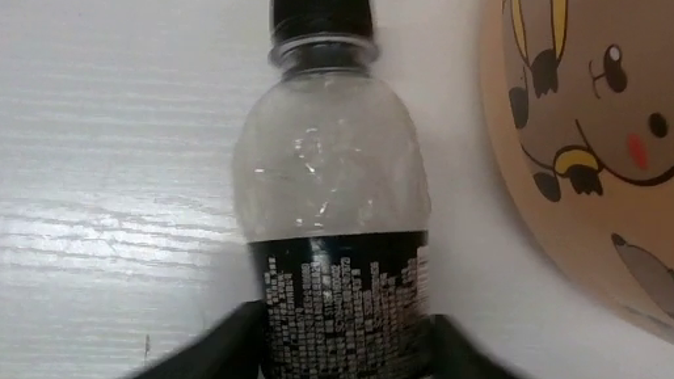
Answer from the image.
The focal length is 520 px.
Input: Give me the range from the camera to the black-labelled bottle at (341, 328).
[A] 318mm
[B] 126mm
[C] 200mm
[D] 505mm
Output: B
